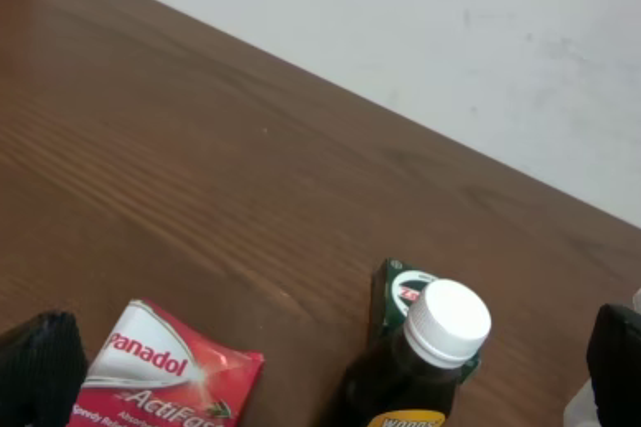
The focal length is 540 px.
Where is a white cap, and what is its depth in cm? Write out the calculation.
Location: (449, 320)
Opposite edges: (422, 358), (471, 290)
Size in the image = √((471 - 422)² + (358 - 290)²) = 84 px
True size ≈ 3.4 cm
Depth = focal length × true size / size in the image = 540 × 3.4 / 84 = 21.9 cm
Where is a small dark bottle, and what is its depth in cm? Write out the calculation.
Location: (394, 398)
Opposite edges: (368, 351), (451, 404)
Size in the image = √((451 - 368)² + (404 - 351)²) = 98 px
True size ≈ 3.9 cm
Depth = focal length × true size / size in the image = 540 × 3.9 / 98 = 21.5 cm
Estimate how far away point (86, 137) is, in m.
0.396
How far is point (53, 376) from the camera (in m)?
0.087
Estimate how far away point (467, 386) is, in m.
0.323
